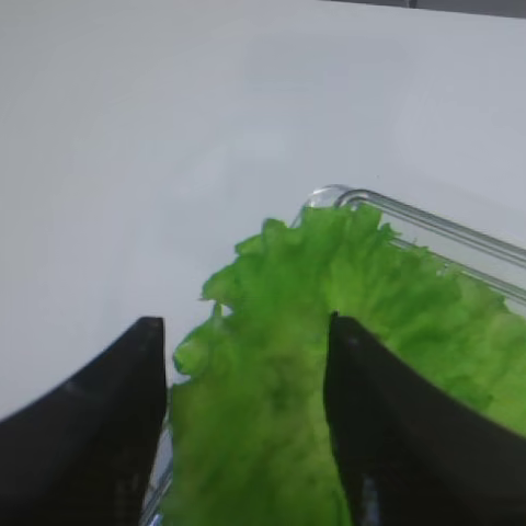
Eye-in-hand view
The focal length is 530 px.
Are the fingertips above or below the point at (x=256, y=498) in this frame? above
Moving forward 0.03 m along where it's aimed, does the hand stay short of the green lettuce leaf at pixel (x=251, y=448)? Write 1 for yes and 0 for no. 0
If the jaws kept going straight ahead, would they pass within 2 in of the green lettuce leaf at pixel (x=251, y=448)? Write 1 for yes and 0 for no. 1
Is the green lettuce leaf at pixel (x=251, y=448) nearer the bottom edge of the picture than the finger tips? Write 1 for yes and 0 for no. 1
